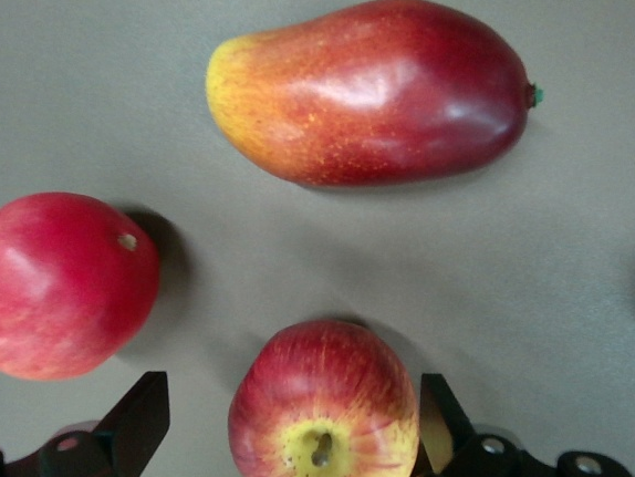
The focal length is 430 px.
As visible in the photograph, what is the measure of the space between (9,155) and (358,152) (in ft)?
0.64

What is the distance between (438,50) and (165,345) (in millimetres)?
186

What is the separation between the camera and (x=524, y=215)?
0.611 feet

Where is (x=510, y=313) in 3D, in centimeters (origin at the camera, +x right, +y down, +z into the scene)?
(8.7, 3.4, 19.2)

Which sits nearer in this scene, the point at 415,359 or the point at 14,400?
the point at 415,359

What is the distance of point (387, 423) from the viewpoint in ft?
0.47

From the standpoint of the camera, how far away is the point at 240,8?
0.645ft

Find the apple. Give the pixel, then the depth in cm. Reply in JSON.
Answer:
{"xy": [323, 413], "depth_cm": 14.4}

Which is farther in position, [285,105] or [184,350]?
[184,350]

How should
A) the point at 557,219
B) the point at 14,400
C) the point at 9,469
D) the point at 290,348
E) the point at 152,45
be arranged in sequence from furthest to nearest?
the point at 14,400 → the point at 152,45 → the point at 557,219 → the point at 290,348 → the point at 9,469

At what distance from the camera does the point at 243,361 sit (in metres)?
0.22

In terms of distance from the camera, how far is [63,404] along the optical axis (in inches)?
9.34

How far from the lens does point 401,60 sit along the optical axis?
0.438 feet

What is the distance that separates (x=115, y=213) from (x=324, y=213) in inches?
3.57

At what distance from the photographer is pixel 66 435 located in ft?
0.35

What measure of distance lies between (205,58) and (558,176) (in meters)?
0.17

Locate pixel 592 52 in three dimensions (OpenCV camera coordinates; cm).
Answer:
(11.4, -7.7, 17.4)

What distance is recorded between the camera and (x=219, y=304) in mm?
214
